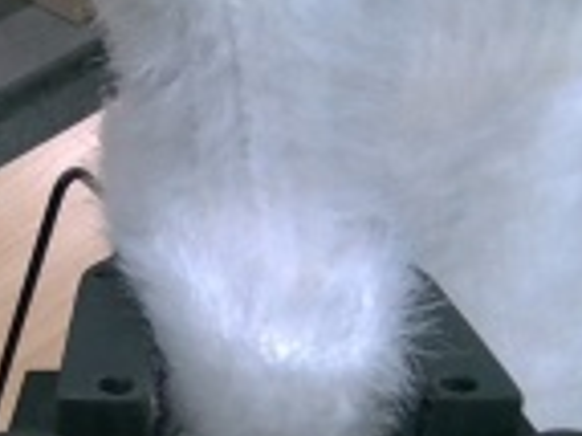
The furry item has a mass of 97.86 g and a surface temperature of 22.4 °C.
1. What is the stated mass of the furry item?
97.86 g
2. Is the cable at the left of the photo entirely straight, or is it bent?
It is bent.
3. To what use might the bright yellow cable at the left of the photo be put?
The cable at the left is black rather than bright yellow, and its use cannot be determined from the photo.
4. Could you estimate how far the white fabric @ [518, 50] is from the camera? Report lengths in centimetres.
10.1 cm
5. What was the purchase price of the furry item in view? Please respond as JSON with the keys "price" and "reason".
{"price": null, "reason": "The purchase price of the furry item cannot be determined from the photo."}
